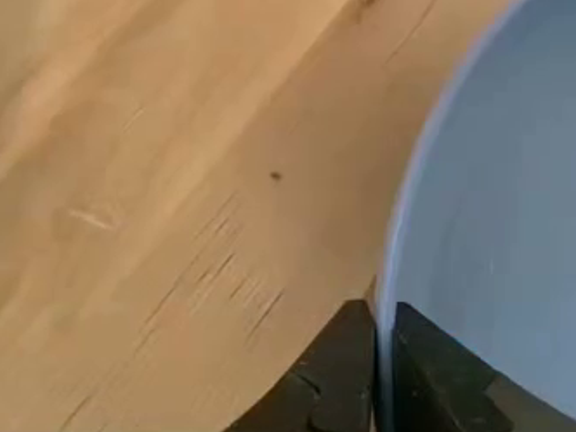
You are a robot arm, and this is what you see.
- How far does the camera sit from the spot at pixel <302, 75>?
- approx. 5.1 inches
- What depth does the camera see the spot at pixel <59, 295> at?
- approx. 4.3 inches
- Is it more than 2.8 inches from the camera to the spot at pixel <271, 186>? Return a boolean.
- true
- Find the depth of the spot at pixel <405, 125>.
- approx. 5.3 inches
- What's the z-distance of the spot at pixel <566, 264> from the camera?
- approx. 5.2 inches
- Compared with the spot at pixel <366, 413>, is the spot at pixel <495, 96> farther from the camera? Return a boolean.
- true
